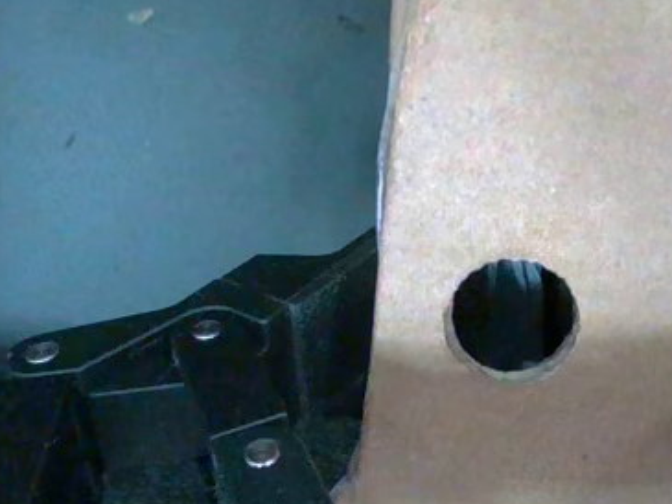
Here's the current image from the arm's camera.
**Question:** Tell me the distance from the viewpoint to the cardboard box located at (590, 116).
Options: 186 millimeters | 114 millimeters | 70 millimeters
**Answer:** 114 millimeters

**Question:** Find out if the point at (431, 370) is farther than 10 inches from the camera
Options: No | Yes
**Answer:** No

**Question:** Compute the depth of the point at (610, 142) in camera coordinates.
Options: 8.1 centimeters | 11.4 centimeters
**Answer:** 11.4 centimeters

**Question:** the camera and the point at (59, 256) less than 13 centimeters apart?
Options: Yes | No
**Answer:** No

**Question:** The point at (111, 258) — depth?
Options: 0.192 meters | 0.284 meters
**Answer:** 0.284 meters

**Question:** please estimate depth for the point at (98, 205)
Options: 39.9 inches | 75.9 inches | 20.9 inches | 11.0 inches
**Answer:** 11.0 inches

